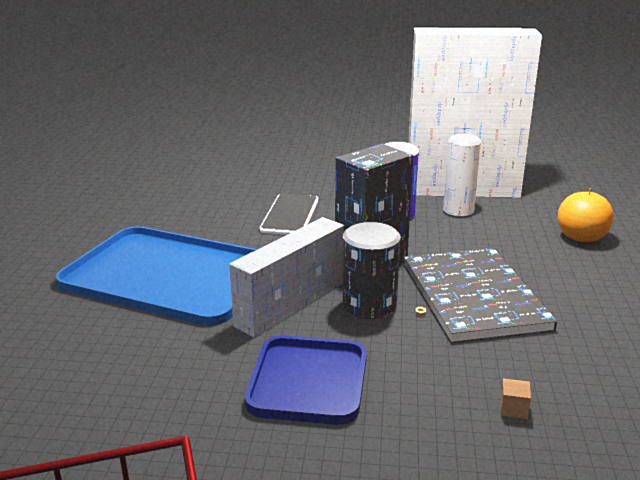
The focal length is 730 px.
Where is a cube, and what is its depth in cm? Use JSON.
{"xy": [515, 398], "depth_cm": 77.2}
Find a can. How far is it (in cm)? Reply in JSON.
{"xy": [370, 270], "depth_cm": 91.9}
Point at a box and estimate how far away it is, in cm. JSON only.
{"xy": [286, 276], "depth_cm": 93.2}
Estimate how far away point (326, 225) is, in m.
0.99
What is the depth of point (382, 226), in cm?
95.4
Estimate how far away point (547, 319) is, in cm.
92.6
